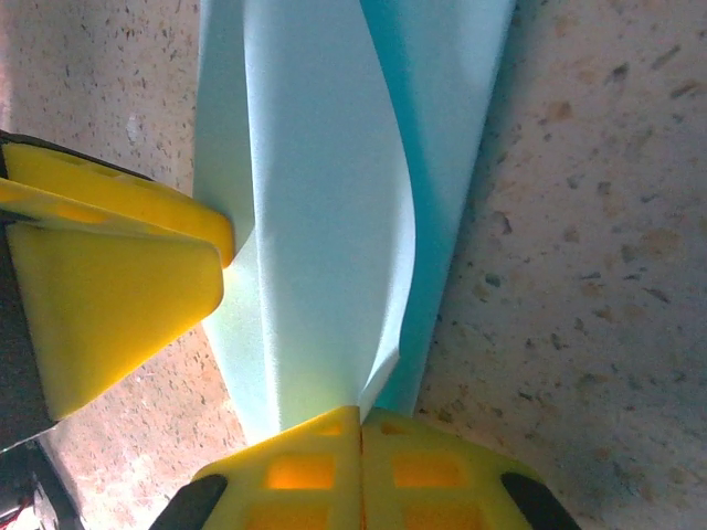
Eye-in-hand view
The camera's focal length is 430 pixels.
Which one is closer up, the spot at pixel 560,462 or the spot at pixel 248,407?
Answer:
the spot at pixel 560,462
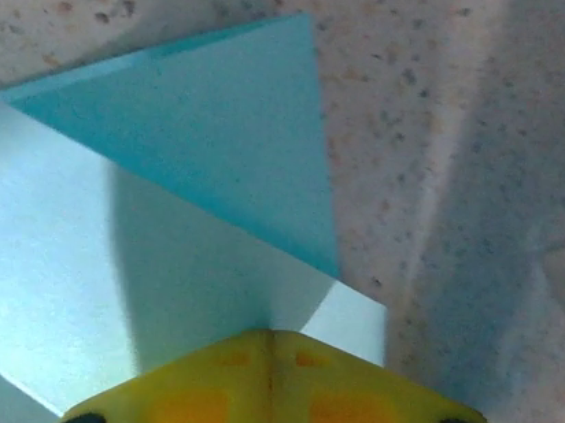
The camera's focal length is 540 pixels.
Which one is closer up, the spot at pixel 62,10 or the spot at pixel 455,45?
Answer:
the spot at pixel 62,10
